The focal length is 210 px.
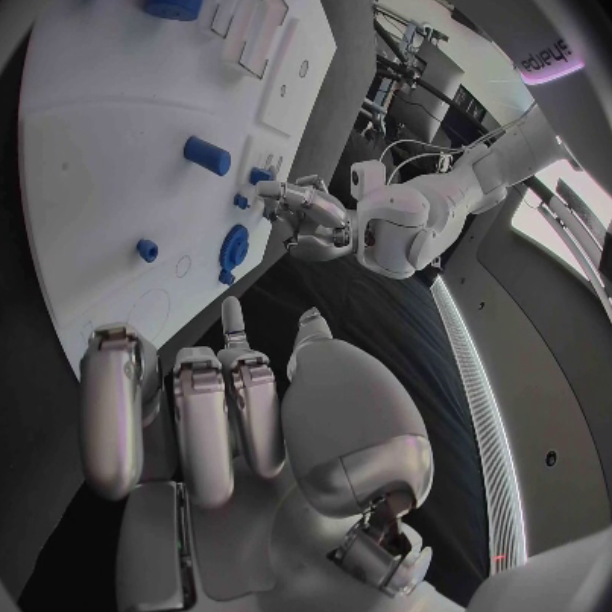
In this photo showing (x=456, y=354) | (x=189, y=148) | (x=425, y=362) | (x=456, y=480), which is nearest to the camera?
(x=189, y=148)

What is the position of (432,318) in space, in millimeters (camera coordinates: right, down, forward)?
(1456, 88, 2125)

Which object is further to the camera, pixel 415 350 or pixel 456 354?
pixel 456 354

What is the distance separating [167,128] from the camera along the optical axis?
0.099 m

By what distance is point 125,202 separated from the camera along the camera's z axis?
9.4 cm

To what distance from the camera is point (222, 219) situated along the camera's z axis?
0.235 m

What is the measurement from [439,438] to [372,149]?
5.073 feet

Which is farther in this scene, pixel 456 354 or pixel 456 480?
pixel 456 354

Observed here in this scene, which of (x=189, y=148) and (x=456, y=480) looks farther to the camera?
(x=456, y=480)

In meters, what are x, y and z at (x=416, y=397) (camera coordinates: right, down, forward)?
(0.718, 0.451, 1.156)

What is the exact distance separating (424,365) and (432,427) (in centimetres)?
45.7

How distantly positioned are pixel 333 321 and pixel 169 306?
3.309ft

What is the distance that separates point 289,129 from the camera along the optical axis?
0.880 feet

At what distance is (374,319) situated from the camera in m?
1.414

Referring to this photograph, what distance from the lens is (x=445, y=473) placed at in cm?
89.6

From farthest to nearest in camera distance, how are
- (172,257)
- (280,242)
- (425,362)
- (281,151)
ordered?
(425,362) → (280,242) → (281,151) → (172,257)

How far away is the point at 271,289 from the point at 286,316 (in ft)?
0.495

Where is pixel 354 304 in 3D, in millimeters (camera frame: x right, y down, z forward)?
(334, -10, 1396)

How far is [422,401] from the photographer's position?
1.168m

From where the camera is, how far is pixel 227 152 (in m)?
0.124

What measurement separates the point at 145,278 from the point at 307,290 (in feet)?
3.502

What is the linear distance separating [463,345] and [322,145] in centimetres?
217.0

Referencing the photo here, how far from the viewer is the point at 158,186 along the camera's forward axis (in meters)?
0.115
